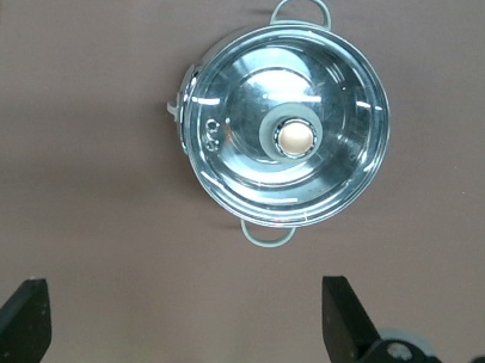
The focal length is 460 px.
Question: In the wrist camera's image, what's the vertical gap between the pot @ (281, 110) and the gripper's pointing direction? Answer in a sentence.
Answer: I'd say 2.8 cm up.

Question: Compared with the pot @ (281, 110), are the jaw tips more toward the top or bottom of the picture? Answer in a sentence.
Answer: The jaw tips are closer to the bottom edge than the pot @ (281, 110).

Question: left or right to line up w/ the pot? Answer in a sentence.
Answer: It's right for the pot.

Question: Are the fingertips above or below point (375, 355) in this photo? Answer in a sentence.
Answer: In the photo, the fingertips are above point (375, 355).

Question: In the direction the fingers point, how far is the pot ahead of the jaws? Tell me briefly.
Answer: About 34.7 cm, forward only.

